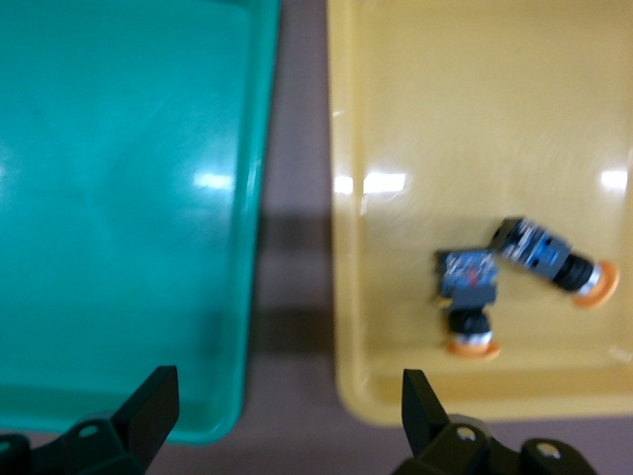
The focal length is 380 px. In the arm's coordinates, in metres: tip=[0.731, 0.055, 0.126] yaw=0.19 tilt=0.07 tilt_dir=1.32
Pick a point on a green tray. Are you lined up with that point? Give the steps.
Green tray: pixel (119, 198)
Spot straight below the gripper: (298, 309)
Offset right in the image ~ -0.128 m
Offset up in the image ~ 0.085 m
Image right, in the arm's axes = (cos(yaw), sin(yaw)) = (cos(0.19), sin(0.19)) = (0.982, 0.189)
Image up, in the arm's axes = (-sin(yaw), cos(yaw)) = (-0.189, 0.982)
Move = offset right * image right + offset up * image up = -0.128 * (0.982, 0.189) + 0.085 * (-0.189, 0.982) = (-0.142, 0.059) m
New position = tip + move = (0.731, 0.055) + (-0.142, 0.059) = (0.589, 0.114) m
Length of the move = sqrt((-0.142)**2 + 0.059**2) = 0.154 m
Lined up (within 0.02 m)? 0.154 >= 0.02, so no
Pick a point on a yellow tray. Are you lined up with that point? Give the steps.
Yellow tray: pixel (475, 119)
Spot straight below the gripper: (298, 309)
Offset right in the image ~ 0.133 m
Offset up in the image ~ 0.139 m
Image right, in the arm's axes = (cos(yaw), sin(yaw)) = (cos(0.19), sin(0.19)) = (0.982, 0.189)
Image up, in the arm's axes = (-sin(yaw), cos(yaw)) = (-0.189, 0.982)
Move = offset right * image right + offset up * image up = 0.133 * (0.982, 0.189) + 0.139 * (-0.189, 0.982) = (0.104, 0.162) m
New position = tip + move = (0.731, 0.055) + (0.104, 0.162) = (0.835, 0.217) m
Length of the move = sqrt(0.104**2 + 0.162**2) = 0.193 m
Lined up (within 0.02 m)? 0.193 >= 0.02, so no
